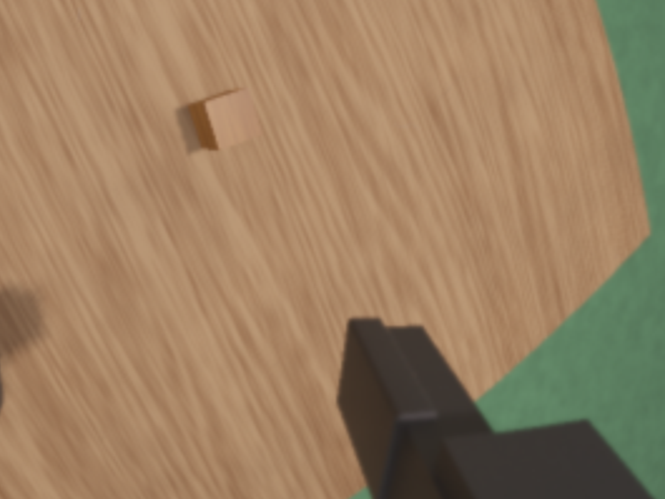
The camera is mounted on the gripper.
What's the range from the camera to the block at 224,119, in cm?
Close to 23.0 cm.
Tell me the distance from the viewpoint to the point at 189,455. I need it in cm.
About 26.4 cm from the camera.
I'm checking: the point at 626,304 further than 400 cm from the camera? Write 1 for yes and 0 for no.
0
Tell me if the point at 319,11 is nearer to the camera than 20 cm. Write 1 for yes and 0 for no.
0
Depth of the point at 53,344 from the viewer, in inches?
It's roughly 8.9 in from the lens.
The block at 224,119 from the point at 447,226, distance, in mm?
~133 mm
